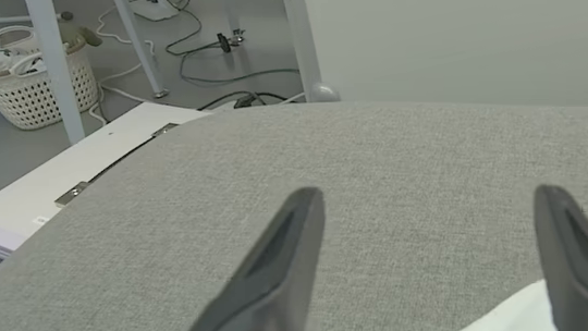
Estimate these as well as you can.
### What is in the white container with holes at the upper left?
Some white items and cords are in the white container.

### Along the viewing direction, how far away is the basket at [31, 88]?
Seen from the camera, the basket at [31, 88] lies at a depth of 1310 mm.

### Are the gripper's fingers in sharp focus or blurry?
Blurry

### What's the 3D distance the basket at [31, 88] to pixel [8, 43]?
The basket at [31, 88] and pixel [8, 43] sit about 274 mm from each other.

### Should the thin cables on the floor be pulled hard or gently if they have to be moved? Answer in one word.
Gently

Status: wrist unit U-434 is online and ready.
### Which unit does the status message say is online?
The status message says unit U-434 is online.

